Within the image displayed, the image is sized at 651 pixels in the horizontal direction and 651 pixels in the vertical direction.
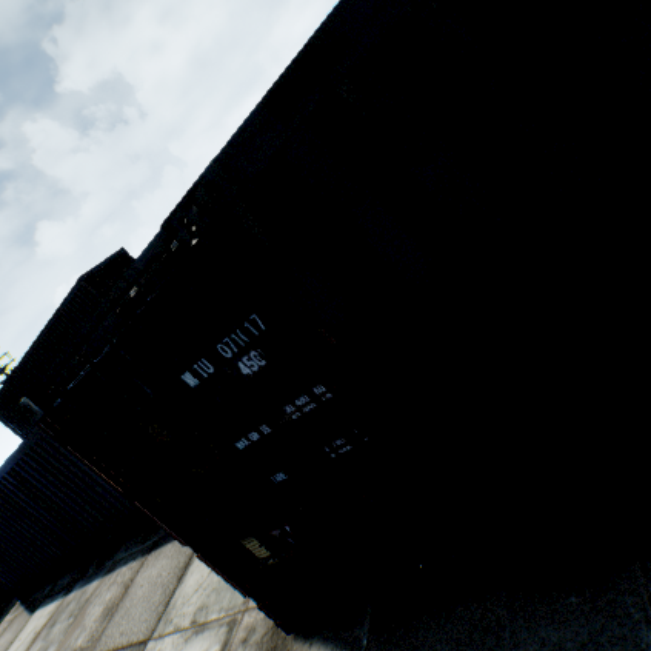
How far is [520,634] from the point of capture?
2974mm

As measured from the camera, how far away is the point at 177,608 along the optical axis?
6.43 m

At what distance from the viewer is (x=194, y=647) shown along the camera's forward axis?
215 inches

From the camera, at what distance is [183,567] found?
726 centimetres

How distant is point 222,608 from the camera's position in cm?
561

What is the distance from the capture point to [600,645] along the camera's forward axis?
2.64 m

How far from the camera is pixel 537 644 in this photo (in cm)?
287
